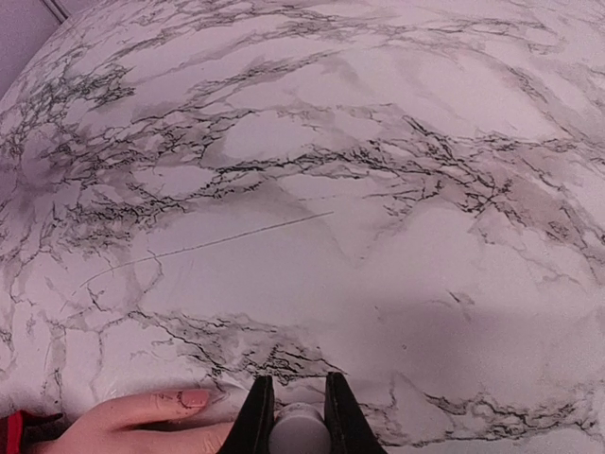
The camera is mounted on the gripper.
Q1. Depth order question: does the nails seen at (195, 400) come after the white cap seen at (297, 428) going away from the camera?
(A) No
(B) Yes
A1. B

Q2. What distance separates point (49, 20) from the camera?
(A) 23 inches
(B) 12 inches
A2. A

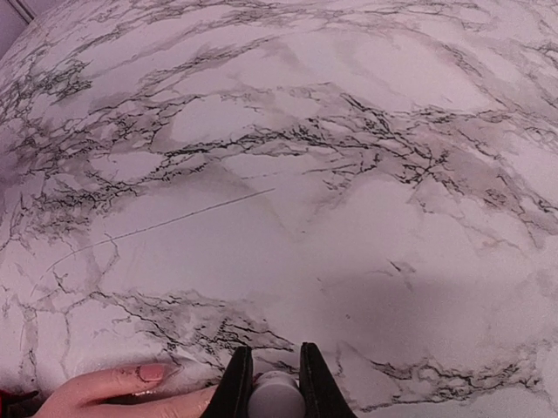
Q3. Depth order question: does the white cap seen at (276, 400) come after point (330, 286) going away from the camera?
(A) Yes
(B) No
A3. B

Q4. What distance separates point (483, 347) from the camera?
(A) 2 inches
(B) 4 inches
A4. B

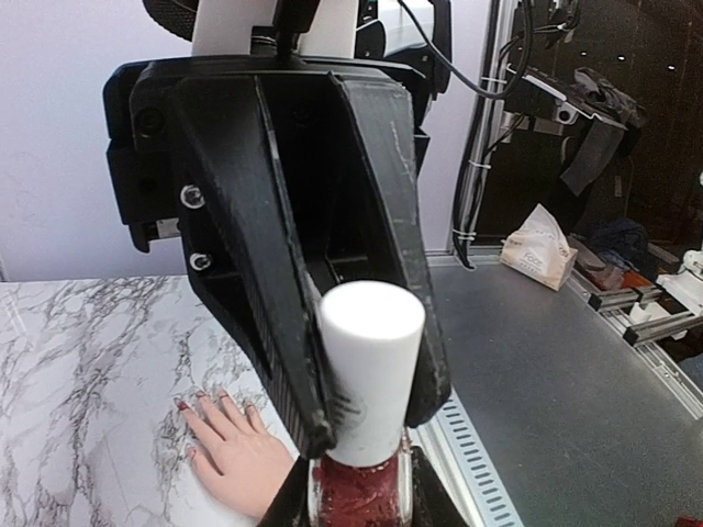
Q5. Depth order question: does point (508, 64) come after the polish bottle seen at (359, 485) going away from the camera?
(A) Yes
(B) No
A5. A

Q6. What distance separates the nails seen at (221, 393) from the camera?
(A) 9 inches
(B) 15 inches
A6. B

